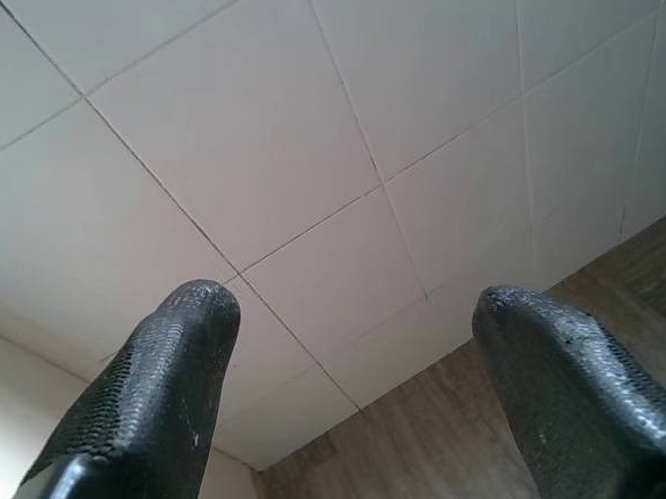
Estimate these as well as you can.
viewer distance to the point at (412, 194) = 0.562m
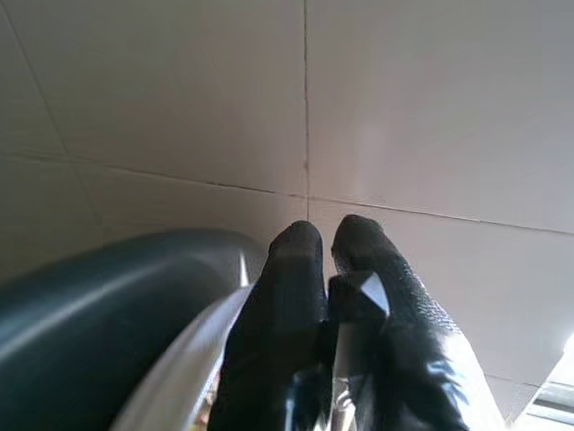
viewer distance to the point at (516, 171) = 0.277m
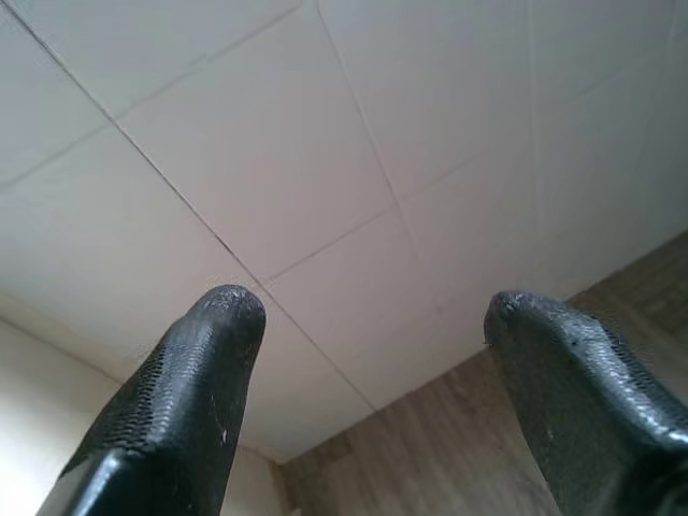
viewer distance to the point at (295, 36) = 0.361m
